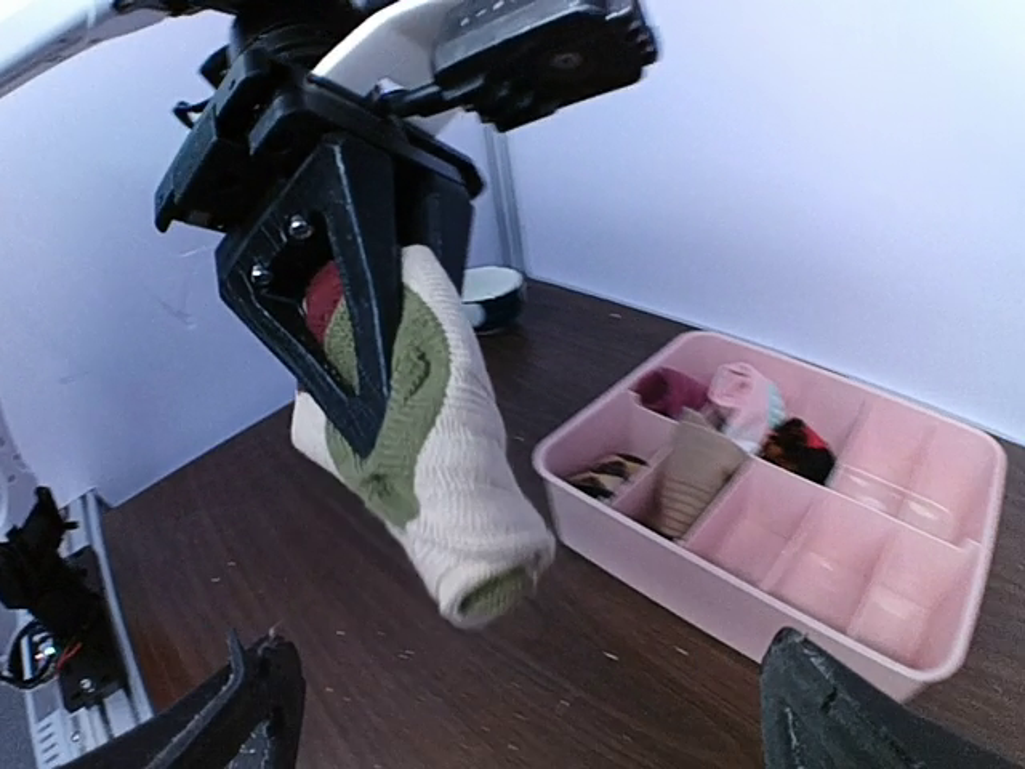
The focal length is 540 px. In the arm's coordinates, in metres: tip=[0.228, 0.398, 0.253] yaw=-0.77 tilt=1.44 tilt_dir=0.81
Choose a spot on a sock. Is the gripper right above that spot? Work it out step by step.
Sock: at (436, 479)
Spot straight below the gripper: below the image
Offset right in the image ≈ -0.014 m
Offset up in the image ≈ 0.030 m
Image right, in the arm's axes = (cos(yaw), sin(yaw)) = (cos(-0.77), sin(-0.77)) = (0.718, -0.696)
Image up, in the arm's axes = (-sin(yaw), cos(yaw)) = (0.696, 0.718)
Move = offset right × image right + offset up × image up = -0.014 × (0.718, -0.696) + 0.030 × (0.696, 0.718) = (0.011, 0.031) m
Goal = tip + move = (0.228, 0.398) + (0.011, 0.031) = (0.239, 0.429) m
Length of the move = √(0.011² + 0.031²) = 0.033 m
Lined up (within 0.02 m)? 0.033 ≥ 0.02, so no
